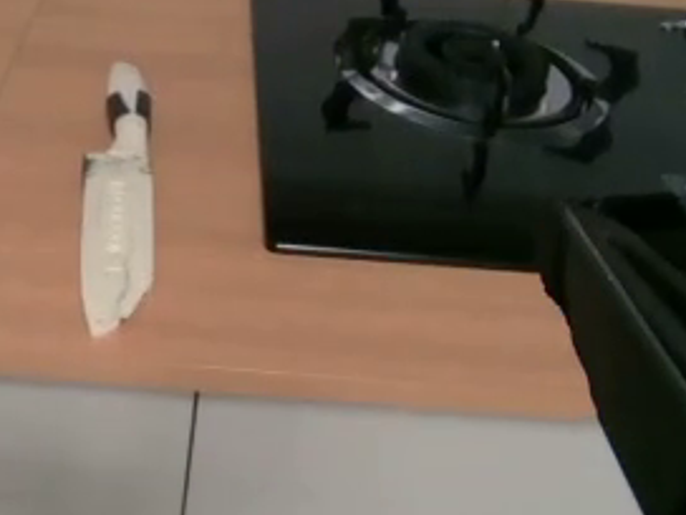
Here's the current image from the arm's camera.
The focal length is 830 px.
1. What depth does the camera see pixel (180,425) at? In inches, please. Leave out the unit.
19.4
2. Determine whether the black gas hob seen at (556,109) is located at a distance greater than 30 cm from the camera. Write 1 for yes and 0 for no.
1
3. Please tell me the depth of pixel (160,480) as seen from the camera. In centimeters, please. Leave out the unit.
53.7
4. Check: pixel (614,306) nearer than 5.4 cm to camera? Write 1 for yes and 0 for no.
0
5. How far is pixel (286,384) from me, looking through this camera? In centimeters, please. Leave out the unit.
43.8
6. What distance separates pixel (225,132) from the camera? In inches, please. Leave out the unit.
22.7
